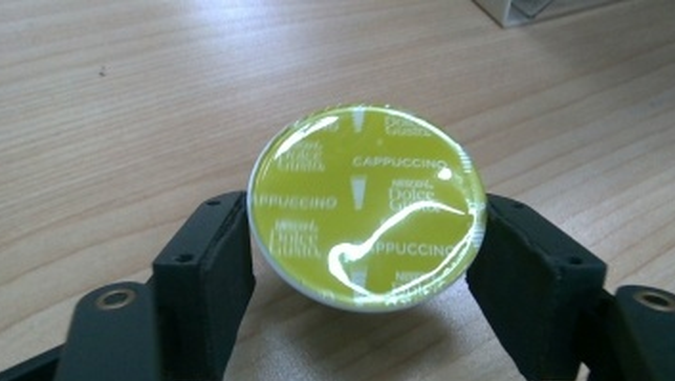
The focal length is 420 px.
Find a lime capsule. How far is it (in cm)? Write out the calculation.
Position in the image: (366, 198)
Opposite edges: (249, 208), (484, 208)
Span in pixels = 484 - 249 = 235 px
Real span ≈ 4.9 cm
Depth = focal length · real span / span in pixels = 420 · 4.9 / 235 = 8.8 cm
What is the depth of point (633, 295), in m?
0.07
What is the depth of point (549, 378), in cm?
7.7
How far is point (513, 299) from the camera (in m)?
0.08
